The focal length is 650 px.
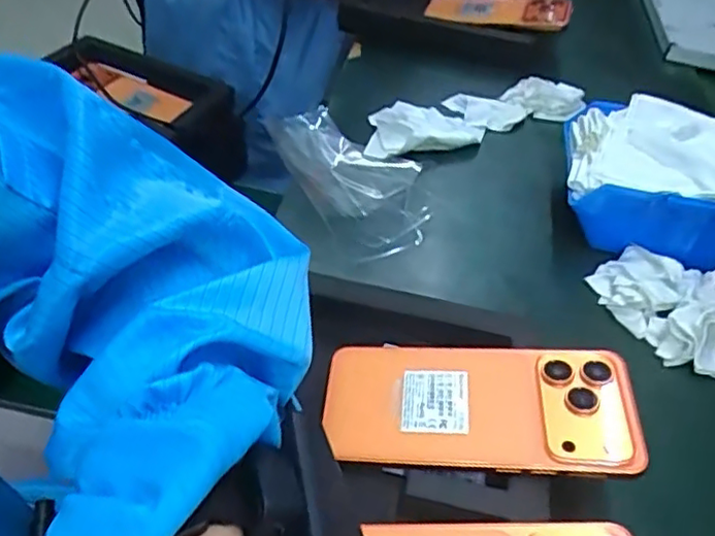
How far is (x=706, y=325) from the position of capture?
1.392 ft

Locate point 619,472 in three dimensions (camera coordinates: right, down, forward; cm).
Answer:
(12.7, 10.0, 31.8)

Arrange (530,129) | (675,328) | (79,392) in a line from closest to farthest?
(79,392)
(675,328)
(530,129)

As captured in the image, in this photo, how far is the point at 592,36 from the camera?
2.242 ft

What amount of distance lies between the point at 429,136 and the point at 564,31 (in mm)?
206

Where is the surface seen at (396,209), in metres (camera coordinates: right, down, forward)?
(0.031, -0.046, 0.511)

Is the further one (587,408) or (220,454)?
(587,408)

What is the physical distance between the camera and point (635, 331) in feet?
1.476

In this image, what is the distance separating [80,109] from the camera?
0.273 metres

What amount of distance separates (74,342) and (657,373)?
35.7 cm

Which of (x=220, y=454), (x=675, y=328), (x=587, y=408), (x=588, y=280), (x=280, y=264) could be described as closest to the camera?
(x=220, y=454)

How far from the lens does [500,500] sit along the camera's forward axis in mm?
324

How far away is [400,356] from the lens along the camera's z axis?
1.259 ft

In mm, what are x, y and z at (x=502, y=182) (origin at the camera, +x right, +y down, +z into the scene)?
(126, -74, 562)

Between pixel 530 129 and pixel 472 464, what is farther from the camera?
pixel 530 129

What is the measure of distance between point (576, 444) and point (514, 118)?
0.374 metres

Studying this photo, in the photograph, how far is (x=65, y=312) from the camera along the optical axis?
260 millimetres

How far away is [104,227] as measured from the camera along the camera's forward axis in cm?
26.3

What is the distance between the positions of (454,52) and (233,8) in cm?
31.6

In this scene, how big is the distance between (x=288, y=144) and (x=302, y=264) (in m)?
0.257

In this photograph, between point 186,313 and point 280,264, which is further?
point 280,264

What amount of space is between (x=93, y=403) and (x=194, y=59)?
0.722 metres

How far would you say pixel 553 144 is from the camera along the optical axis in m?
0.614
